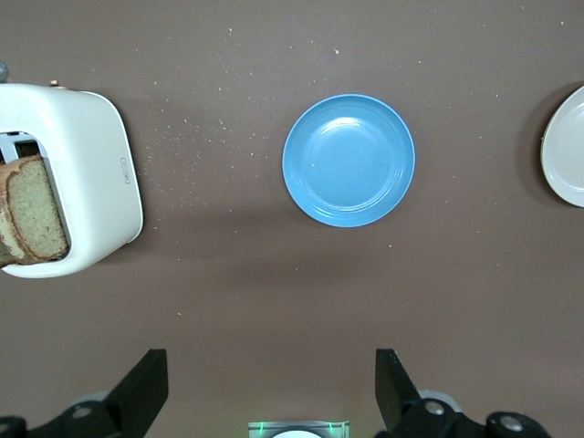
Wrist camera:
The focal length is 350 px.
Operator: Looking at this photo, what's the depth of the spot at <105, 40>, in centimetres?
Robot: 50.2 cm
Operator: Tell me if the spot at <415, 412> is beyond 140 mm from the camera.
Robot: no
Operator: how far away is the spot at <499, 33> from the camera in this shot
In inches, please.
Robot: 19.9 in
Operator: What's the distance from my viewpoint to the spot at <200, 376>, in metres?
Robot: 0.649 m
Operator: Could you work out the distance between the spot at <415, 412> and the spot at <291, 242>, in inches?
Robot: 19.0 in
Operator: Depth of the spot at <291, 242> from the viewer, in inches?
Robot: 23.0 in
